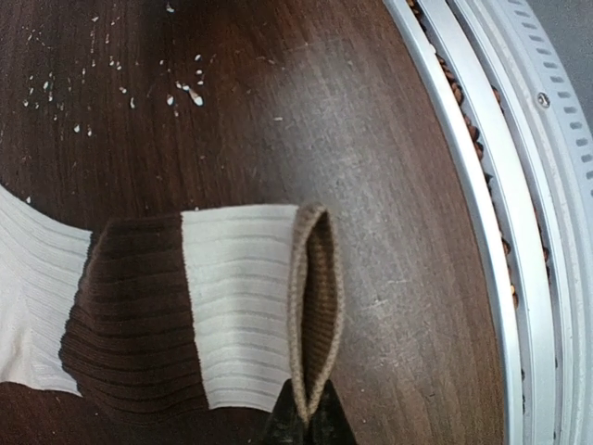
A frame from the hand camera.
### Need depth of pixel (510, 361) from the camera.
13 centimeters

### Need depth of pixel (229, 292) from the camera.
11 centimeters

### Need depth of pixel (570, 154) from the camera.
14 centimeters

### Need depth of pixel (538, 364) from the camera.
13 centimeters

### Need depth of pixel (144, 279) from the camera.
11 centimeters

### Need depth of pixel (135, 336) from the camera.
10 centimeters

